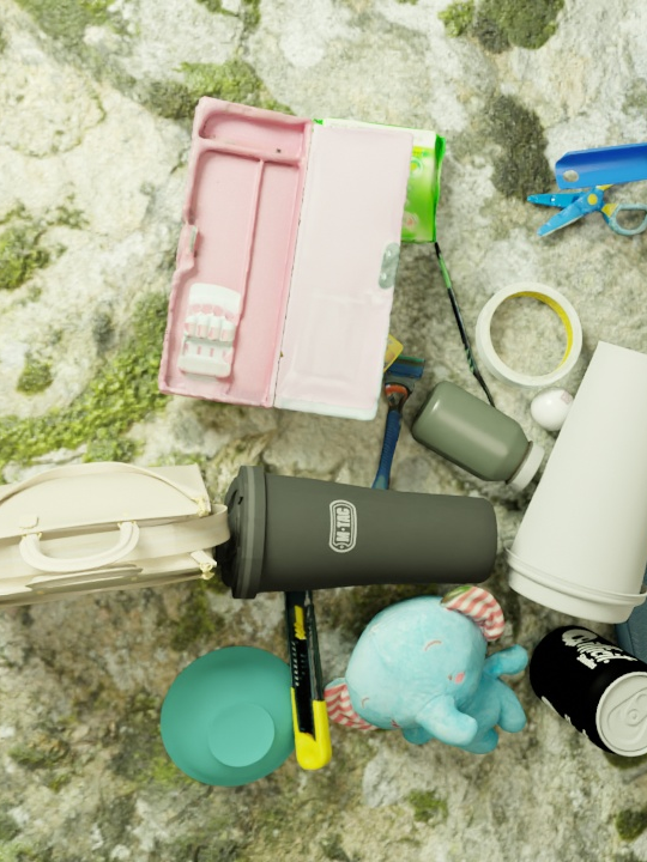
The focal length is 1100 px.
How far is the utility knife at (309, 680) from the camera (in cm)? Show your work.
Edge pixels: (298, 591), (315, 769)
True size across the view ≈ 15.1 cm
Apparent size = sqrt((315 - 298)^2 + (769 - 591)^2) = 179 px
Distance = focal length * true size / apparent size = 1100 * 15.1 / 179 = 92.8 cm
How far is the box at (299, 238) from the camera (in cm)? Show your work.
Edge pixels: (305, 117), (267, 407)
True size across the view ≈ 23.0 cm
Apparent size = sqrt((305 - 267)^2 + (407 - 117)^2) = 292 px
Distance = focal length * true size / apparent size = 1100 * 23.0 / 292 = 86.6 cm
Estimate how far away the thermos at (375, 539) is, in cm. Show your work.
Edge pixels: (217, 549), (498, 549)
True size across the view ≈ 22.9 cm
Apparent size = 498 - 217 = 281 px
Distance = focal length * true size / apparent size = 1100 * 22.9 / 281 = 89.6 cm
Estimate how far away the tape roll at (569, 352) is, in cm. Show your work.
Edge pixels: (474, 334), (583, 334)
True size across the view ≈ 9.6 cm
Apparent size = 583 - 474 = 109 px
Distance = focal length * true size / apparent size = 1100 * 9.6 / 109 = 96.9 cm
